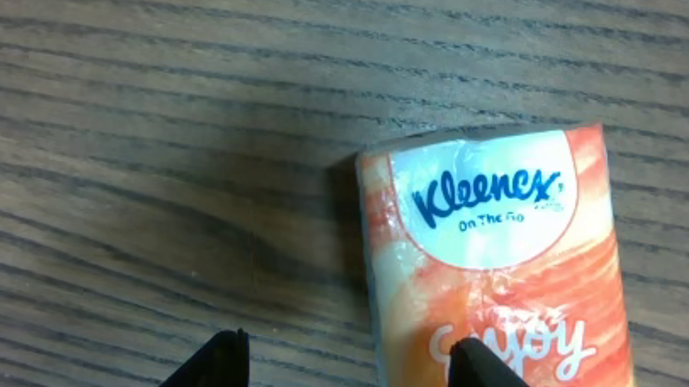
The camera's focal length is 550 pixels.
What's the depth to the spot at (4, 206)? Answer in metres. 0.13m
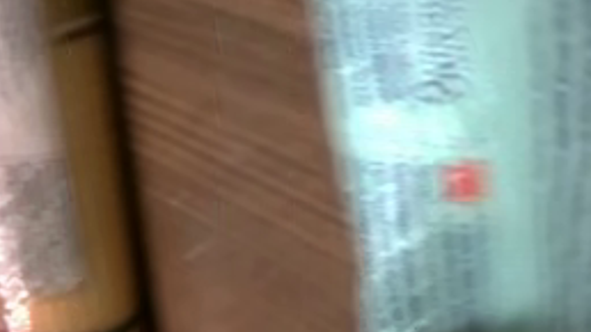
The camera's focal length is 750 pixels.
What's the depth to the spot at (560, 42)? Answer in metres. 0.08m
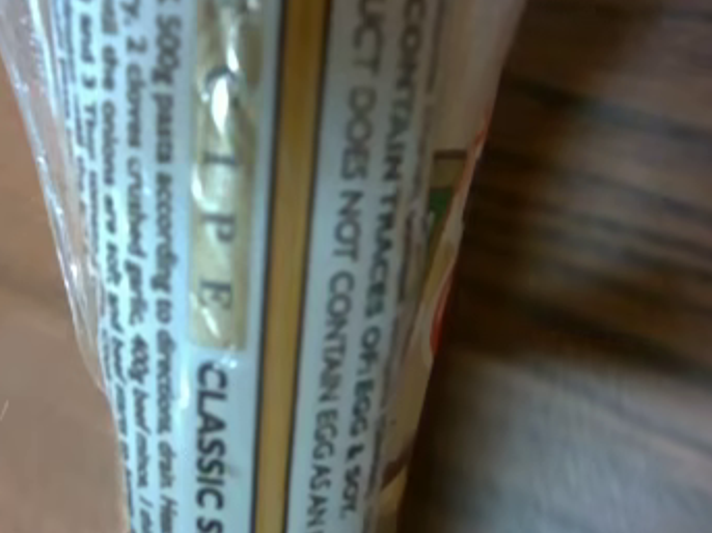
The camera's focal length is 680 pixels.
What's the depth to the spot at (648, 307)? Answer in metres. 0.11m
